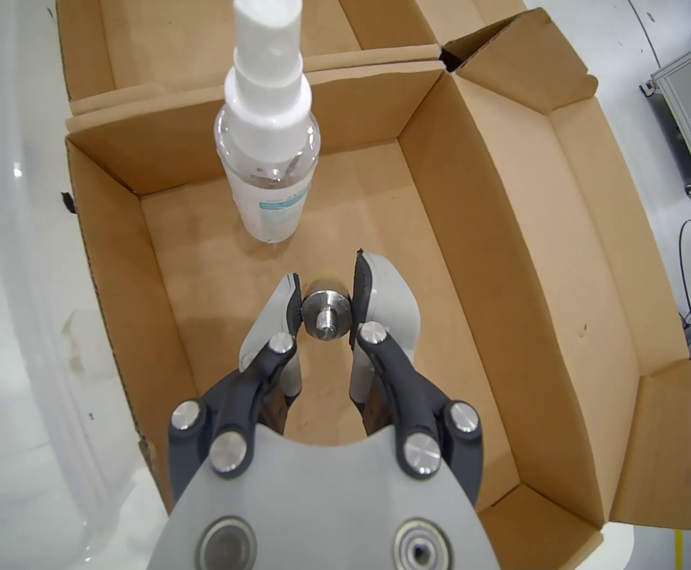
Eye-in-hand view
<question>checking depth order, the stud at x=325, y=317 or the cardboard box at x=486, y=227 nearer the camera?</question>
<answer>the stud</answer>
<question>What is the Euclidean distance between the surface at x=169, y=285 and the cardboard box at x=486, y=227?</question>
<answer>21.0 centimetres</answer>
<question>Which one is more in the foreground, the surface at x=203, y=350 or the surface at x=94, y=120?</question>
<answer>the surface at x=94, y=120</answer>
